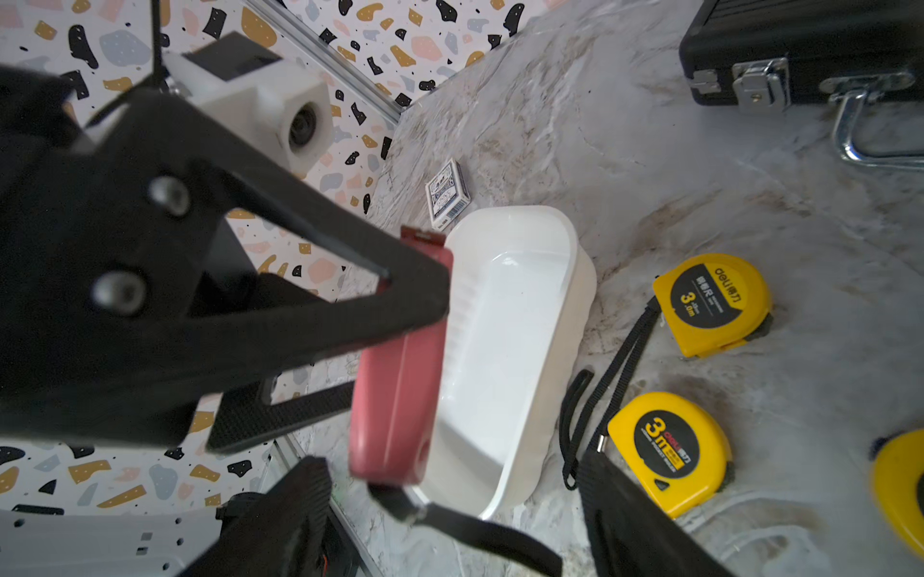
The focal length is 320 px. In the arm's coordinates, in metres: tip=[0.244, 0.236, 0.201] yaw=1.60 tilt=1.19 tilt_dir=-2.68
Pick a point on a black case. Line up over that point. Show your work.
Black case: at (832, 37)
Spot straight below the gripper: (457, 471)
Gap right in the picture ≈ 0.156 m
Gap up in the picture ≈ 0.192 m
Picture right, in the arm's axes = (cos(yaw), sin(yaw)) = (cos(1.60), sin(1.60)) = (-0.029, 1.000)
Picture up, in the arm's axes = (-sin(yaw), cos(yaw)) = (-1.000, -0.029)
Move = gap right * picture right + gap up * picture up = 0.156 * (-0.029, 1.000) + 0.192 * (-1.000, -0.029) = (-0.197, 0.150) m
New position = tip + move = (0.244, 0.236) + (-0.197, 0.150) = (0.047, 0.386) m
Length of the move = sqrt((-0.197)^2 + 0.150^2) = 0.248 m
Lined up before the move (within 0.02 m)? 0.248 >= 0.02, so no
